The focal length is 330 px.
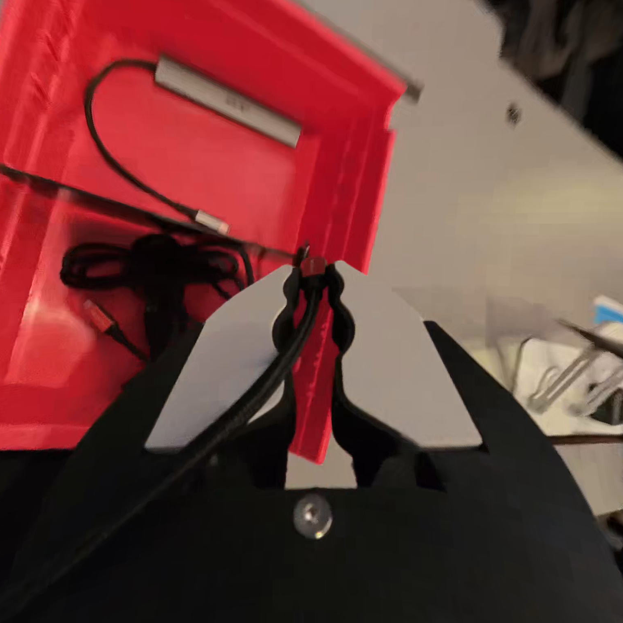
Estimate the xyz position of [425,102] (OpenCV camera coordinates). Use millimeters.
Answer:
(137, -251, 372)

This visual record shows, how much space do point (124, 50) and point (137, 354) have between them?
0.23m

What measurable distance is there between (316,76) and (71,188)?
0.589 ft

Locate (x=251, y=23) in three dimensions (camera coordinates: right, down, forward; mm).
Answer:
(-39, -186, 198)

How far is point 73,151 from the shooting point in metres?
0.23

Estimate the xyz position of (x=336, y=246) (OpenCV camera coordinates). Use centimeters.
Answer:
(2.0, -5.3, 26.0)

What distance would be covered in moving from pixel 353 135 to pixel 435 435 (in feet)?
0.87

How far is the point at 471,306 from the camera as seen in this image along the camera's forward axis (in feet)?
1.60

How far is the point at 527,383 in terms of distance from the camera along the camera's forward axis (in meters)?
0.57

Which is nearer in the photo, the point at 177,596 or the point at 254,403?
the point at 177,596

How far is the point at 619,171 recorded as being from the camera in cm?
66.6

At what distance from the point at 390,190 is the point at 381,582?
369 millimetres

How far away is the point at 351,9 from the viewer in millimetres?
314

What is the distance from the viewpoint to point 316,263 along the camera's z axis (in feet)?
0.44

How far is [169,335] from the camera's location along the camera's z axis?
24.9cm

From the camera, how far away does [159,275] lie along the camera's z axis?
0.24 m

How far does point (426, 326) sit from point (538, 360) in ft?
2.02

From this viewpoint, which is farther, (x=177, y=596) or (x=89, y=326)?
(x=89, y=326)

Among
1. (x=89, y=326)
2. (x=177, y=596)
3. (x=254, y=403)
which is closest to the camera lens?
(x=177, y=596)

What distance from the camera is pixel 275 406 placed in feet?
0.24

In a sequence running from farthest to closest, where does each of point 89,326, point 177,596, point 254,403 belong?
point 89,326, point 254,403, point 177,596

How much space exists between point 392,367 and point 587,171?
0.79m

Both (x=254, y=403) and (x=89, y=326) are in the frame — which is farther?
(x=89, y=326)
